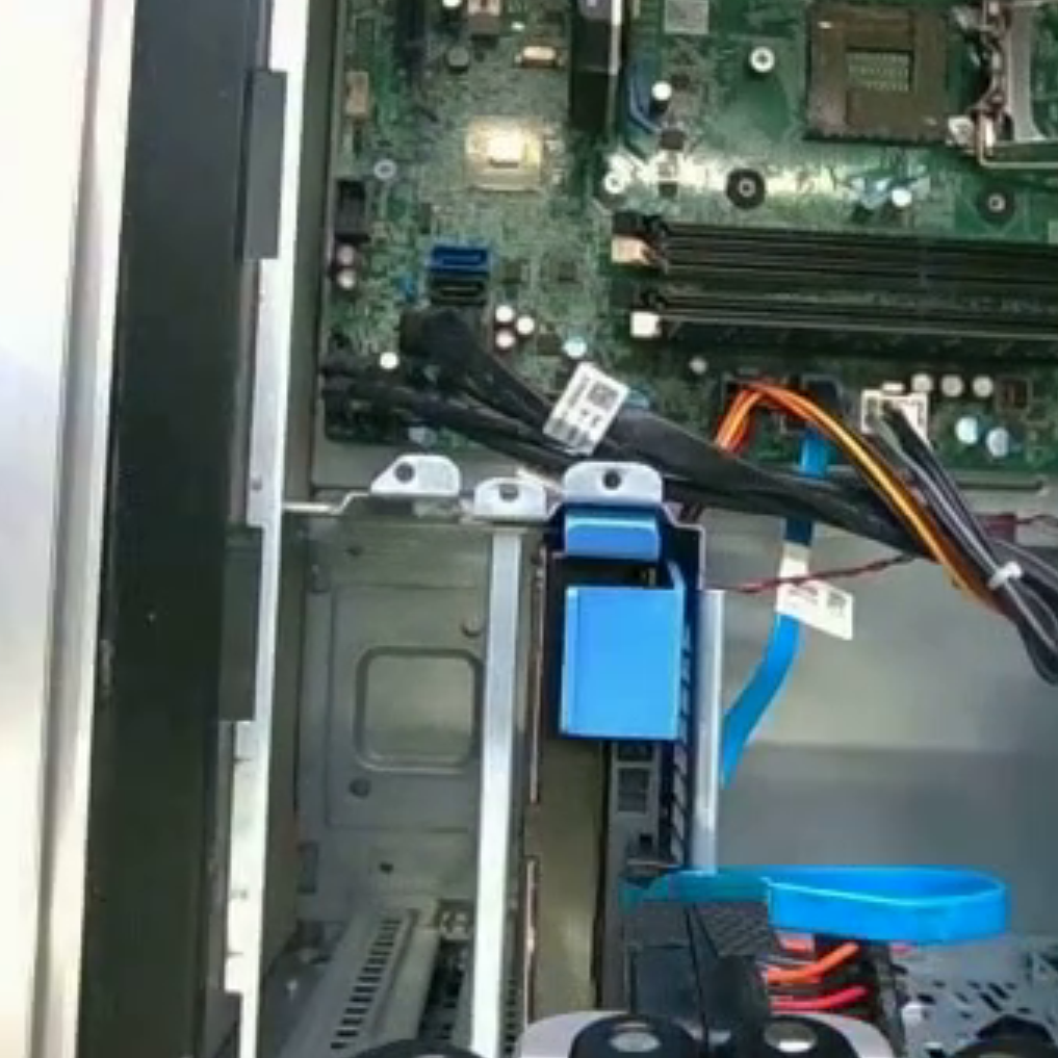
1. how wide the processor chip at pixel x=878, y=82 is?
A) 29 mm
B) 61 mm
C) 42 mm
C
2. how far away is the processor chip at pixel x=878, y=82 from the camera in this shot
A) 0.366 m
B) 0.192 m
A
